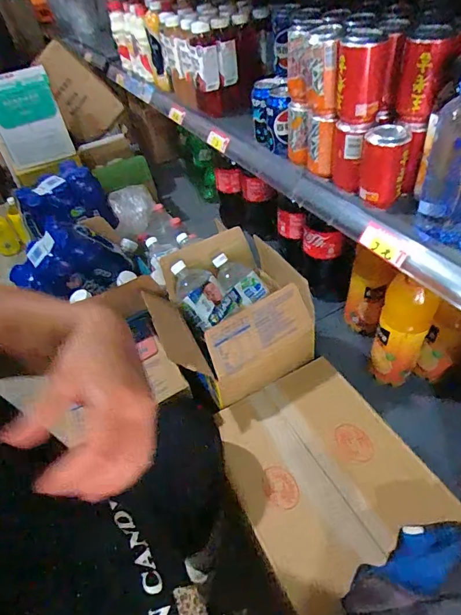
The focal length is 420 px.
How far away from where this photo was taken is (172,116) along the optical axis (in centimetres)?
119.8

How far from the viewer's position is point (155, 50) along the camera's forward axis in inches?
46.79

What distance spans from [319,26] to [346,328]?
0.670 m

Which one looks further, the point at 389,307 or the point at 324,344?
the point at 324,344

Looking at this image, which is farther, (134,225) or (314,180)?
(134,225)

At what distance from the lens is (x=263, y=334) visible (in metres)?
0.759

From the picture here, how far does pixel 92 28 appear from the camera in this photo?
1.883m

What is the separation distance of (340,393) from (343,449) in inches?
4.34

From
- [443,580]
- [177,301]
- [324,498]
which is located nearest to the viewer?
[443,580]

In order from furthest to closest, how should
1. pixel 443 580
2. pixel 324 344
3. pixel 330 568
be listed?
pixel 324 344
pixel 330 568
pixel 443 580

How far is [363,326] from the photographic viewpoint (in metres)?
1.022

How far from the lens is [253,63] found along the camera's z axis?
1003 millimetres

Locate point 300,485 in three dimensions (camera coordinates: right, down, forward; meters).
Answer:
(0.115, 0.293, 0.688)

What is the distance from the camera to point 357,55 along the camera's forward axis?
577mm

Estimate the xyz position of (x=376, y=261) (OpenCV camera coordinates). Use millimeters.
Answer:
(318, -100, 910)

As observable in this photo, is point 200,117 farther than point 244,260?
Yes

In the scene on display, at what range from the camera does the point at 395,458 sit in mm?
693

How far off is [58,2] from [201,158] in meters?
1.157

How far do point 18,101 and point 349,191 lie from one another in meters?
1.105

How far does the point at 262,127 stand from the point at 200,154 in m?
0.756

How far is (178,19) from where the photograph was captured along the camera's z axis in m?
1.026

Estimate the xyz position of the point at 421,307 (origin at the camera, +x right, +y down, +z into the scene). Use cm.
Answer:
(35.5, 0.1, 77.8)

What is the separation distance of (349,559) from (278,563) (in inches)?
4.05
